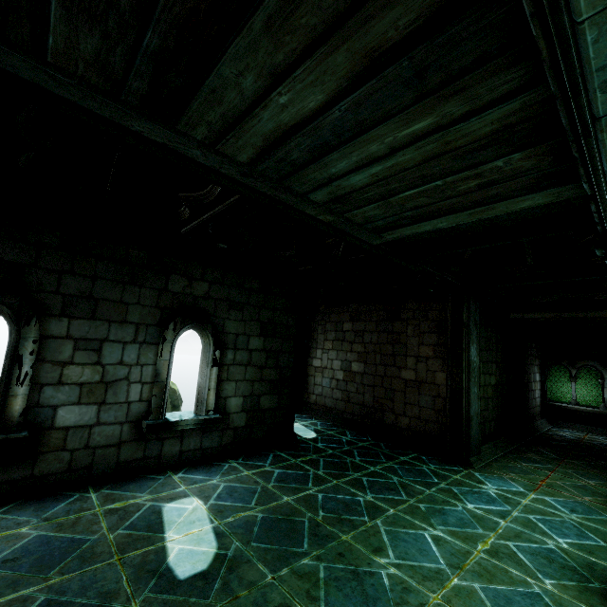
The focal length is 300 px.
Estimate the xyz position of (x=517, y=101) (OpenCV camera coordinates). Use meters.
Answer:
(1.52, -1.43, 2.16)

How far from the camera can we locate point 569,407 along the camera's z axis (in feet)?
42.1

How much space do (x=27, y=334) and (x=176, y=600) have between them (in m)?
4.23

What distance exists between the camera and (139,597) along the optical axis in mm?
2961

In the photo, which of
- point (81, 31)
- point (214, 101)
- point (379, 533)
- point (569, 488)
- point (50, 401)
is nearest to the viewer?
point (81, 31)

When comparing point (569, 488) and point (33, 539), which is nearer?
point (33, 539)

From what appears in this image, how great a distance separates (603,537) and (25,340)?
30.8ft

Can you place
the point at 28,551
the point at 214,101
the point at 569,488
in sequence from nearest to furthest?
the point at 214,101 < the point at 28,551 < the point at 569,488

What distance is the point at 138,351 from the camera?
18.7ft

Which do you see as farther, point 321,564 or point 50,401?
point 50,401

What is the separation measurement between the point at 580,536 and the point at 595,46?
21.1 feet

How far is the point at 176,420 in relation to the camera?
232 inches

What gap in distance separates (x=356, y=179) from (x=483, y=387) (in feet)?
27.1

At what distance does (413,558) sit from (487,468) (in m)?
4.67

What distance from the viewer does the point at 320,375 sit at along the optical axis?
38.7 ft

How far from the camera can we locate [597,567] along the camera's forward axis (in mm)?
3943

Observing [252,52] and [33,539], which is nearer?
[252,52]

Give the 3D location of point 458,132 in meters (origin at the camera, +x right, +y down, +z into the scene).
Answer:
(1.27, -1.41, 2.49)

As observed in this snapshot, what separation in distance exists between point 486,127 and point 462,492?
6319mm

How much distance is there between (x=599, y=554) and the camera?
167 inches

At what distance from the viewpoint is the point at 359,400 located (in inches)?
404

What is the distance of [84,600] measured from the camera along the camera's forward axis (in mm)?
2873

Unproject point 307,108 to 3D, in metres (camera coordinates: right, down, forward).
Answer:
(0.03, -1.52, 2.37)
